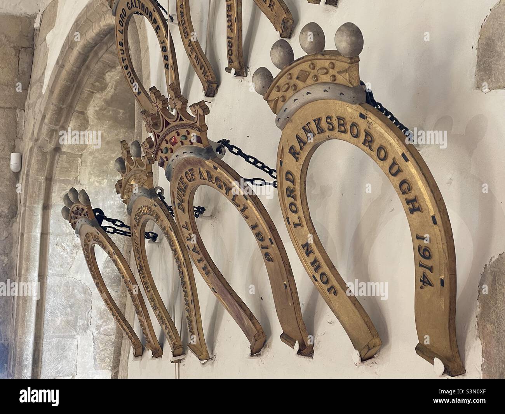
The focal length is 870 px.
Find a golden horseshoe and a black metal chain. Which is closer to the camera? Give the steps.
Golden horseshoe: at (359, 124), depth ≈ 214.1 cm
Black metal chain: at (119, 226), depth ≈ 360.3 cm
Comparison: 214.1 < 360.3
Closer to the camera: golden horseshoe
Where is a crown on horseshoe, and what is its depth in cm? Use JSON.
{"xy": [312, 65], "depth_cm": 222.1}
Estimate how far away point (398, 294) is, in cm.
231.1
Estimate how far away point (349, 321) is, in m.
2.35
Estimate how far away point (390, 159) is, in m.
2.10
